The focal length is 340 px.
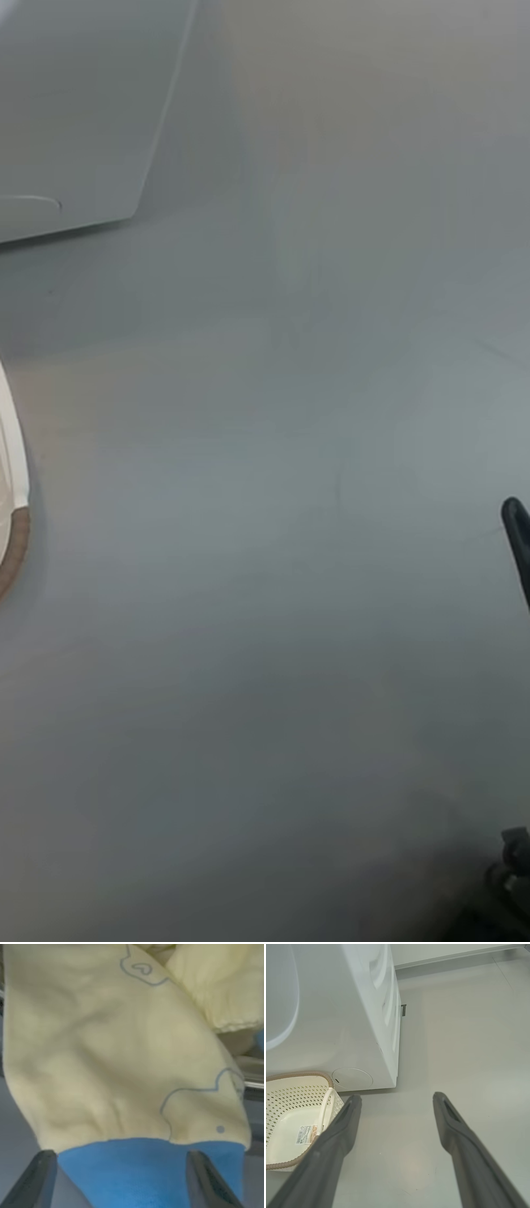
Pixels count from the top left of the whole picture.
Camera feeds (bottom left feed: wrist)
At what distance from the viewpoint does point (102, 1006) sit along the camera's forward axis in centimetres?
16.4

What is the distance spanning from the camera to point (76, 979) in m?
0.169

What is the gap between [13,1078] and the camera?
5.52 inches

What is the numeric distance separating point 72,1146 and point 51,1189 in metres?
0.039

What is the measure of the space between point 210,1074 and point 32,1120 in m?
0.080

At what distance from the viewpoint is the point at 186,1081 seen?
155 mm

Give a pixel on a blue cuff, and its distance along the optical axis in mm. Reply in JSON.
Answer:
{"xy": [150, 1200], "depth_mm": 124}

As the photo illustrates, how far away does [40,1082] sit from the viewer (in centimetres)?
14.0

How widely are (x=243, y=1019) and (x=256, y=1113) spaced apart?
4.4cm

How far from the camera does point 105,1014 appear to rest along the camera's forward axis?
16.3 cm

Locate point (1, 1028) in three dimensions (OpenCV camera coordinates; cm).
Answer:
(-5.8, -2.1, 14.8)

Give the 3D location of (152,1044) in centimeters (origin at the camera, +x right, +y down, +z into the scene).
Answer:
(0.9, -1.5, 16.1)

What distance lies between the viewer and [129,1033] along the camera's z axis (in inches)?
6.35

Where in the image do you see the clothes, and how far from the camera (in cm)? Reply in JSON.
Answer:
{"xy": [123, 1044], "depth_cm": 15.8}

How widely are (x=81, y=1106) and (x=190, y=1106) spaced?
0.047 meters

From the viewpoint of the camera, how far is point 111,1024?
161mm
